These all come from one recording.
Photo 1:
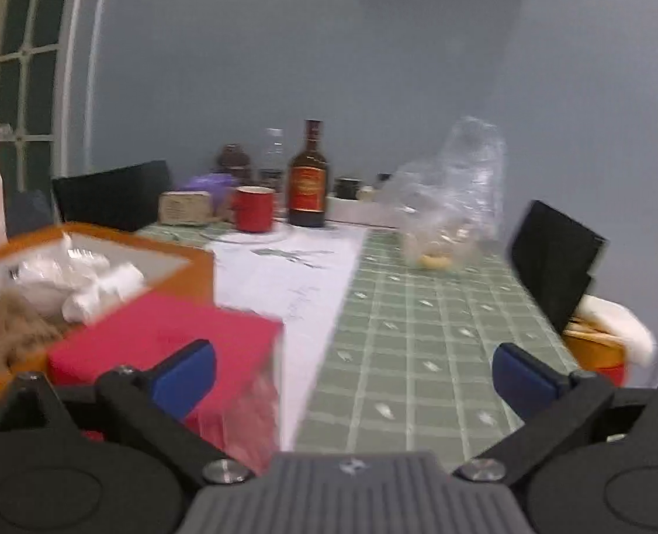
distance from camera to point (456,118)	1066 mm
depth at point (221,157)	1099 mm
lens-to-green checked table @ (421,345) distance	521 mm
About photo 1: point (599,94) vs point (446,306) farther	Point (599,94)
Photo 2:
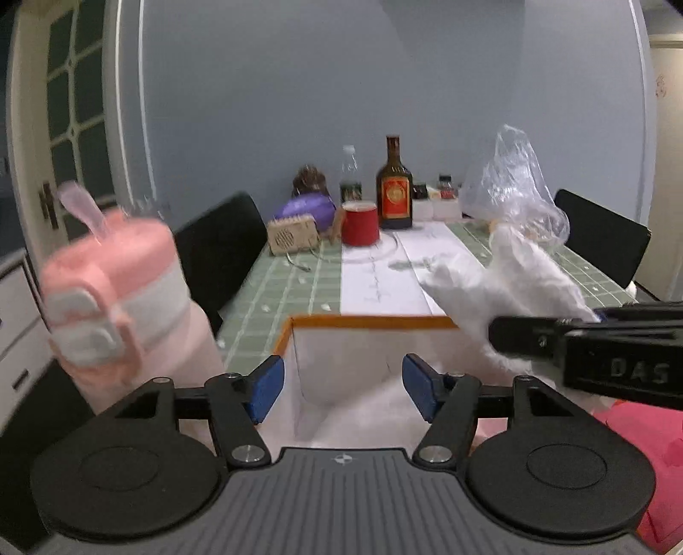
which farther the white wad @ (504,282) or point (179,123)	Point (179,123)
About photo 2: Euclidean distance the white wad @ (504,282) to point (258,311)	422 mm
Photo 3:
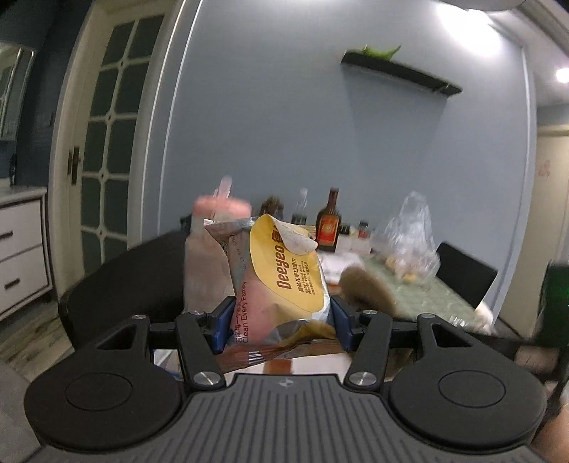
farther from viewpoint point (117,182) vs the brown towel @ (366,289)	Point (117,182)
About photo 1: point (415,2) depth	983 mm
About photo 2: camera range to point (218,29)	691 mm
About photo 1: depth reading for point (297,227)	1016 mm
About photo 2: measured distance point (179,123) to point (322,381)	953 mm
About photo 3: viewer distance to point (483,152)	1076 mm
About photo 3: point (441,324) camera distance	84 mm
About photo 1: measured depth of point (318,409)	389 mm
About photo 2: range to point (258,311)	506 mm
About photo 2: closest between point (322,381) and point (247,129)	Point (322,381)
